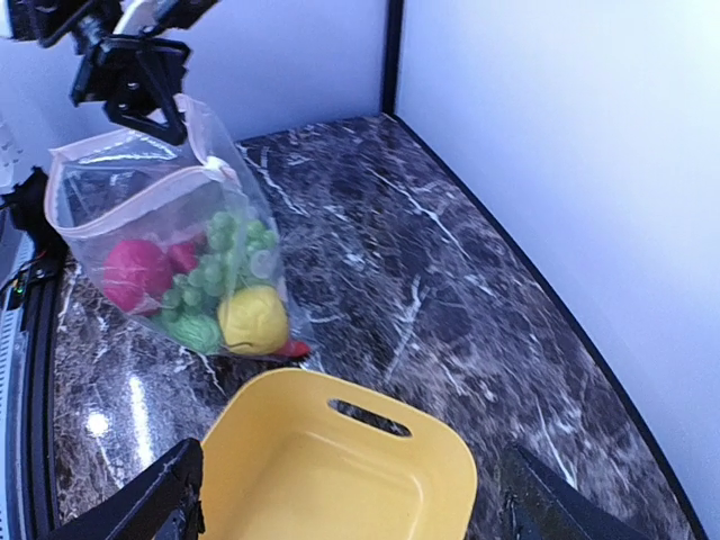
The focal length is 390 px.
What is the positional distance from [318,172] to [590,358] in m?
0.541

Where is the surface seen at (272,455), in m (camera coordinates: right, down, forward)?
(-0.078, 0.188, 0.358)

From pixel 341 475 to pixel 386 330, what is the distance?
0.188 meters

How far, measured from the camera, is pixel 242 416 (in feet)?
1.000

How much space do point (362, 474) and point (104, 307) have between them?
0.418 meters

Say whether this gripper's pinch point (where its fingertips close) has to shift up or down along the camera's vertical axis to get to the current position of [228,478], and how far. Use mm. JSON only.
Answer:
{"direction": "down", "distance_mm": 136}

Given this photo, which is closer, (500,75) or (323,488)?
(323,488)

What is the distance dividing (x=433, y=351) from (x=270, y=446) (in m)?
0.223

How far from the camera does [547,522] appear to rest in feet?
0.208

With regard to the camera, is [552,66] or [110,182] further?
[552,66]

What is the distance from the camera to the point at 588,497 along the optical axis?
32.9cm

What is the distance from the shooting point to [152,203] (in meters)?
0.220

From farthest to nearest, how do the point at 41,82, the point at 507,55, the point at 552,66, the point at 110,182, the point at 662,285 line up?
1. the point at 41,82
2. the point at 507,55
3. the point at 552,66
4. the point at 662,285
5. the point at 110,182

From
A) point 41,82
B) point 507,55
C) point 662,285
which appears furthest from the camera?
point 41,82

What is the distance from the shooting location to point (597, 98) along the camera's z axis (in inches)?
14.68

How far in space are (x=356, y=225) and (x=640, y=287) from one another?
1.377ft

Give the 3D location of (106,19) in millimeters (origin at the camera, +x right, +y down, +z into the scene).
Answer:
(-210, -217, 237)

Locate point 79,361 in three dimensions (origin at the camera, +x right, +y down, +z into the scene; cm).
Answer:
(-36.4, 12.2, 42.2)

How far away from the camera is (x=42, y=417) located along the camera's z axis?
0.363 meters

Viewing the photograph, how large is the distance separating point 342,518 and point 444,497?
0.342 feet

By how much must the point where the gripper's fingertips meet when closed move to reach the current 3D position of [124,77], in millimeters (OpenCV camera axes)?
(-175, -202, 144)

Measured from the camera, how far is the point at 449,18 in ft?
1.888

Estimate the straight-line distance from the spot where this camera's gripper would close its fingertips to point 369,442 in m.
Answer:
0.289

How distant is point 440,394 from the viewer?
1.382 feet

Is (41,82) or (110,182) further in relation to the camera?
(41,82)

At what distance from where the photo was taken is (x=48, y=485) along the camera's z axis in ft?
1.023

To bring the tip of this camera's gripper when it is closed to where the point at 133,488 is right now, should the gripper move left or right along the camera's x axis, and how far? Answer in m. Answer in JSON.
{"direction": "left", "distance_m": 0.047}
